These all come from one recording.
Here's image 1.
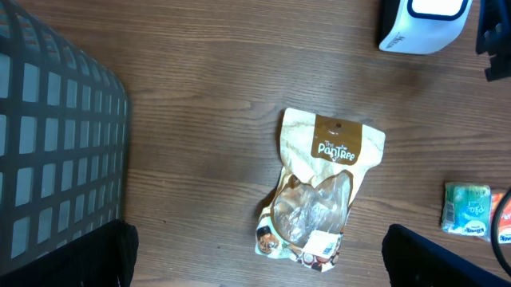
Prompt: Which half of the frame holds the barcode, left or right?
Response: right

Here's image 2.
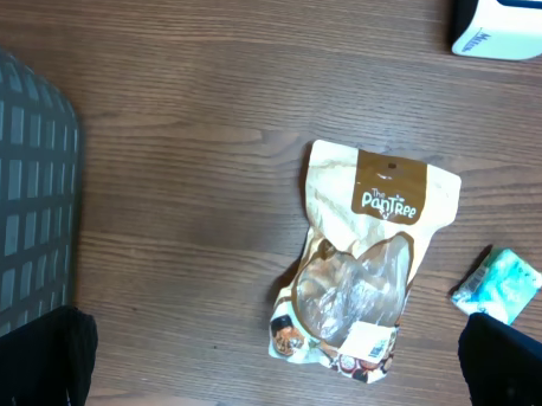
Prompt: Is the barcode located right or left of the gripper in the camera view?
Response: right

